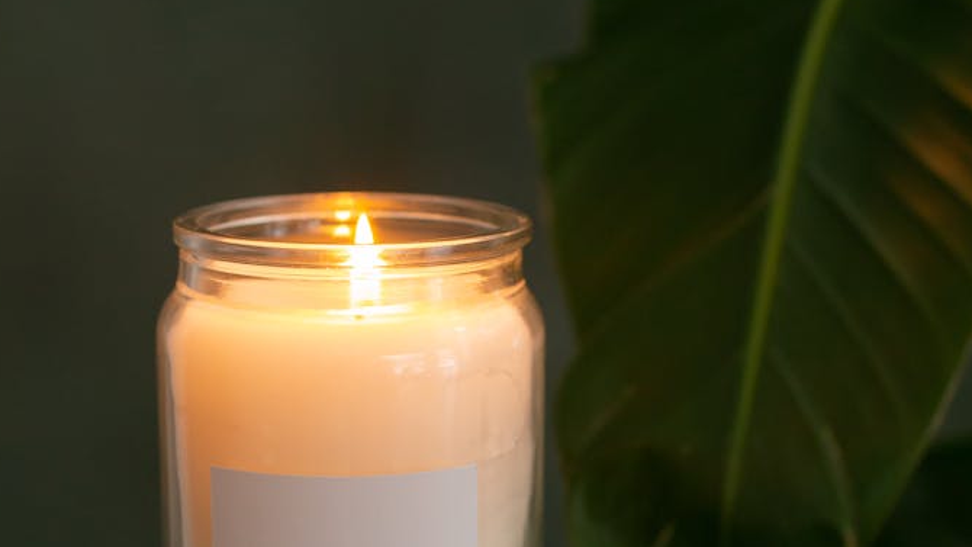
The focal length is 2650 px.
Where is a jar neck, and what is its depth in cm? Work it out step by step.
Pixel: (350, 250)
Edge pixels: (180, 253), (520, 250)
Apparent size = sqrt((520 - 180)^2 + (253 - 250)^2) = 340 px
Real size: about 7.9 cm
Depth = focal length * real size / apparent size = 2650 * 7.9 / 340 = 61.6 cm
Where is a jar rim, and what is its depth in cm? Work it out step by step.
Pixel: (335, 222)
Edge pixels: (173, 229), (531, 229)
Apparent size = 531 - 173 = 358 px
Real size: about 9.0 cm
Depth = focal length * real size / apparent size = 2650 * 9.0 / 358 = 66.6 cm
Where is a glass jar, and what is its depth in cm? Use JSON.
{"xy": [350, 511], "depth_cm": 59.3}
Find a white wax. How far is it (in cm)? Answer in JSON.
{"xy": [353, 430], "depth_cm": 59.2}
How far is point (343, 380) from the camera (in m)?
0.590
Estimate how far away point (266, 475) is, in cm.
59.7
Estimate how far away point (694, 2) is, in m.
0.757
